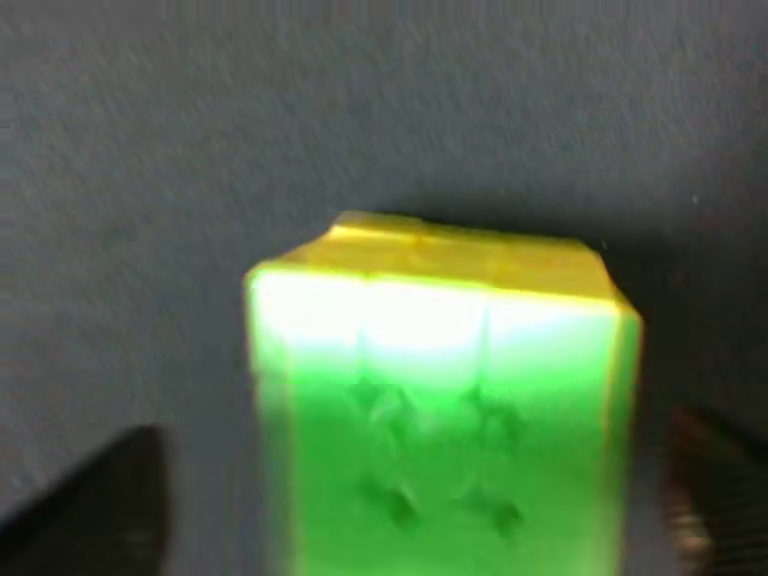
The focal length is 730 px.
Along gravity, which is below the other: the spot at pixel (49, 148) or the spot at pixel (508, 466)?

spot at pixel (49, 148)

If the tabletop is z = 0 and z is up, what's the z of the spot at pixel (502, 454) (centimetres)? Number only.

5.8

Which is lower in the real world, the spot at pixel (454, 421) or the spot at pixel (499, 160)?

spot at pixel (499, 160)

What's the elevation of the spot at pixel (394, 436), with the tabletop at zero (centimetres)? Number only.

5.8

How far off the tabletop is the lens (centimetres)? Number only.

16.5

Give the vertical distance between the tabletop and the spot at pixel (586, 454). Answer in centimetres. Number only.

5.8

